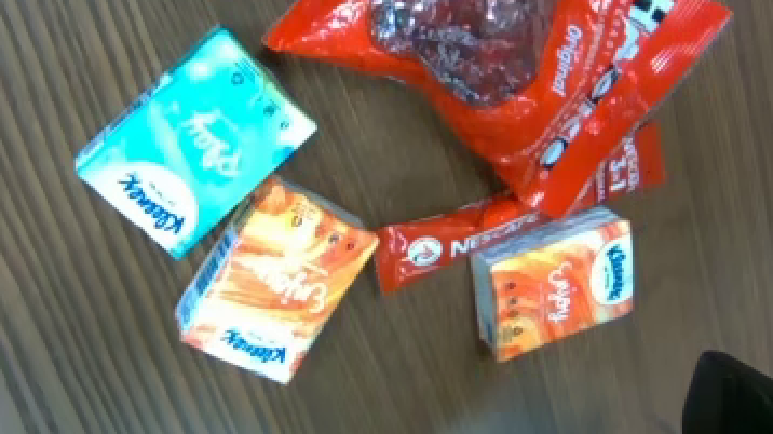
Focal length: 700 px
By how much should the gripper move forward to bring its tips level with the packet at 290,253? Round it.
about 16 centimetres
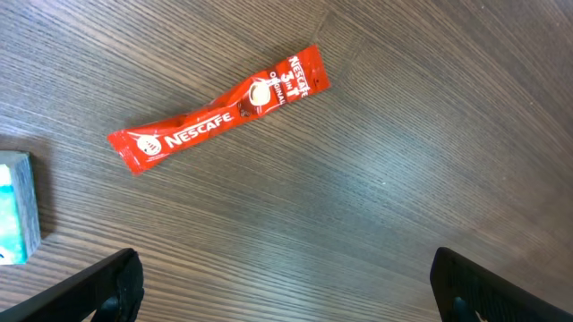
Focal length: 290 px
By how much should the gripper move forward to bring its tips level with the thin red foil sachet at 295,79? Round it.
about 14 centimetres
